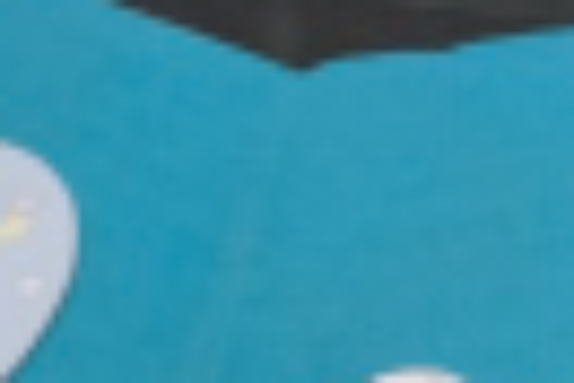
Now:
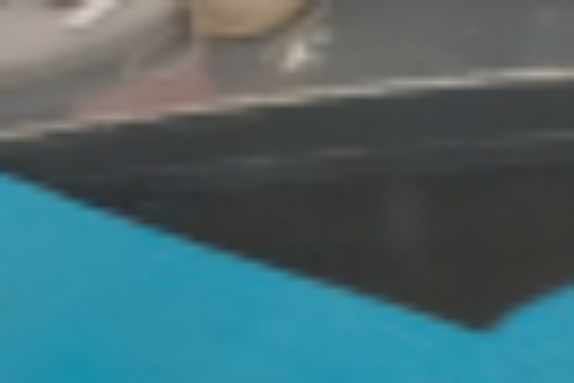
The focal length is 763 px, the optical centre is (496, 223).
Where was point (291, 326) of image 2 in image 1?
[136, 41]
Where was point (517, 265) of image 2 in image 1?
hidden
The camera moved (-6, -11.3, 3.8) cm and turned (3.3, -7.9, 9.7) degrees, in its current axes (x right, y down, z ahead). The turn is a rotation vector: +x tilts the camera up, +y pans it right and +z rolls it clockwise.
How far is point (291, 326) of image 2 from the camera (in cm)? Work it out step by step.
In image 1: (136, 41)
Lens distortion: too large to triangulate
Estimated depth: about 42.9 cm
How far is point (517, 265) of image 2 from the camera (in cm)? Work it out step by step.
In image 1: hidden, so can't triangulate
Estimated depth: about 79.9 cm
